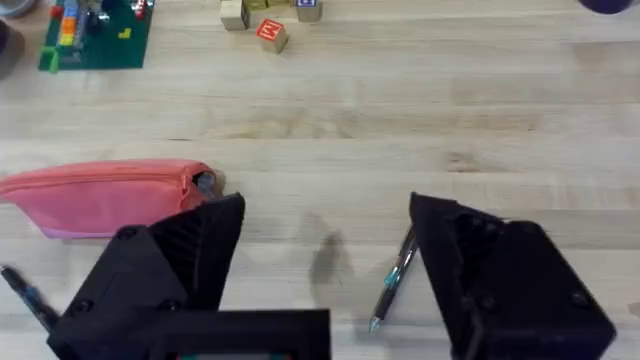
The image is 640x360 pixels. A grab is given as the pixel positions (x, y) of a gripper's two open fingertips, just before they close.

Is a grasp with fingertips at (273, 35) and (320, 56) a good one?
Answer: No

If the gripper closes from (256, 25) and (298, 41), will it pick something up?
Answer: Yes

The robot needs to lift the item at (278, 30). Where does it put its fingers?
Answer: [[252, 27], [298, 45]]

